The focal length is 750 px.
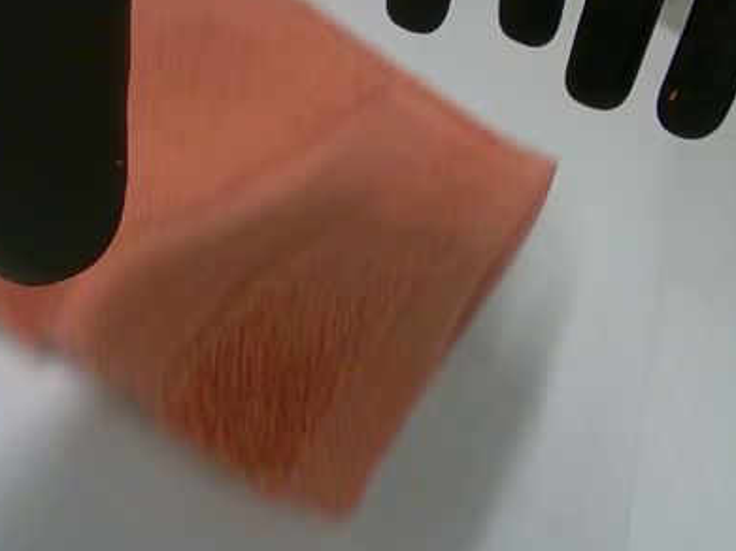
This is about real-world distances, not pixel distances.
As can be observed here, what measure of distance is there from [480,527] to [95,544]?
0.088m

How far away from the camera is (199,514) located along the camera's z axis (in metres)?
0.158

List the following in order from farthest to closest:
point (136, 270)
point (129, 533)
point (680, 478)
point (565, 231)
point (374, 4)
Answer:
point (374, 4) → point (565, 231) → point (680, 478) → point (136, 270) → point (129, 533)

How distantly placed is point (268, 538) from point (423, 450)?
0.048 metres

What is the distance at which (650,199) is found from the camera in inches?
13.83

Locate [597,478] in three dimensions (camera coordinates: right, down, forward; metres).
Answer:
(0.066, 0.058, 0.213)

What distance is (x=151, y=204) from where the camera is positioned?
20.5 cm

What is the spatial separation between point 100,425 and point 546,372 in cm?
13.3

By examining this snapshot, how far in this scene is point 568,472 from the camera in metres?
0.210

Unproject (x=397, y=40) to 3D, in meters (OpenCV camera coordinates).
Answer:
(0.014, -0.115, 0.355)

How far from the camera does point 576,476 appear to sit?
0.689 feet

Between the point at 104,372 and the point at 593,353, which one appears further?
the point at 593,353

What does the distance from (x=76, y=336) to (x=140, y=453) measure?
0.099ft

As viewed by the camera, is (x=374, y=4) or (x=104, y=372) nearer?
(x=104, y=372)

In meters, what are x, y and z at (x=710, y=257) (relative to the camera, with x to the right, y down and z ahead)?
(0.162, -0.008, 0.341)

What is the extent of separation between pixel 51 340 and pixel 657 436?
0.591ft

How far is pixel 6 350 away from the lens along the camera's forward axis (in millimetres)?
162

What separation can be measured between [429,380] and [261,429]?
5.3cm

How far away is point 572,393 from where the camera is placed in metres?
0.232

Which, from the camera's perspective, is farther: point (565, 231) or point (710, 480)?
point (565, 231)

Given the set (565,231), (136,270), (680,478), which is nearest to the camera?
(136,270)

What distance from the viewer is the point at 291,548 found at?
16.2cm

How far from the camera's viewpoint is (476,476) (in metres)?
0.194
